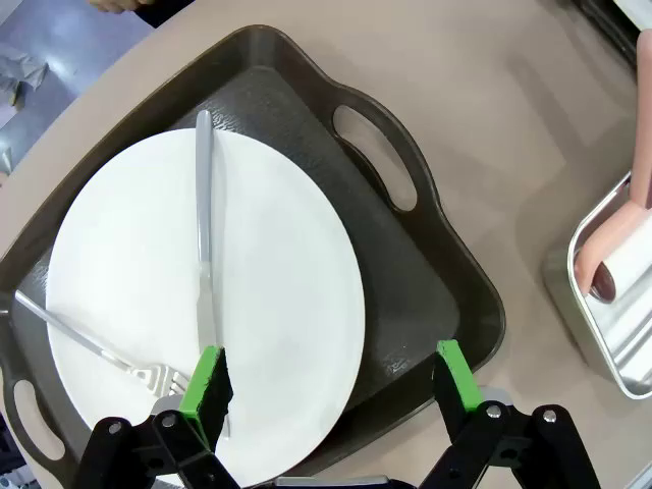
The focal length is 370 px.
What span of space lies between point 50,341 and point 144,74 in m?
0.244

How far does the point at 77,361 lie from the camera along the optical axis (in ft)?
0.783

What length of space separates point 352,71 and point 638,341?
30.2 centimetres

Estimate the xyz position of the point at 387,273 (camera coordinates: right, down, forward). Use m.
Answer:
(0.041, 0.015, 0.237)

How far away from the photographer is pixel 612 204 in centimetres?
17.8

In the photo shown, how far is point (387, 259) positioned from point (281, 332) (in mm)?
83

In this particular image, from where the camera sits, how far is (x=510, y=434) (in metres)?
0.086

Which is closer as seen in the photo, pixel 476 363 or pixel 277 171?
pixel 476 363

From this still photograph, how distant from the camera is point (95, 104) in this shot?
281 millimetres

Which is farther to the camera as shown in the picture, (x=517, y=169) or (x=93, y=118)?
(x=93, y=118)

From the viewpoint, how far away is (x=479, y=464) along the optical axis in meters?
0.070

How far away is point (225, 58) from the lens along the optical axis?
248mm

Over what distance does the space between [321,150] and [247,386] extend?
0.169m

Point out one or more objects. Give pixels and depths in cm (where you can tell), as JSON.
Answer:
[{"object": "plate", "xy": [276, 286], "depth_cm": 23.5}, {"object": "small steel pan", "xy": [611, 357]}, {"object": "pink-handled roller", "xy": [642, 204], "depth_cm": 16.1}, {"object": "fork", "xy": [93, 347], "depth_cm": 23.7}, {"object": "knife", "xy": [205, 234], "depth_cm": 23.9}]

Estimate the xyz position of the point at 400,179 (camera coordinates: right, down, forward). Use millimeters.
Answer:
(51, -47, 243)

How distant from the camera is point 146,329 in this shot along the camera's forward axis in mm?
244

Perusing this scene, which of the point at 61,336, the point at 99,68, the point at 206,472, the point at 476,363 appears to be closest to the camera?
the point at 206,472

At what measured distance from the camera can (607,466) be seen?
198 millimetres
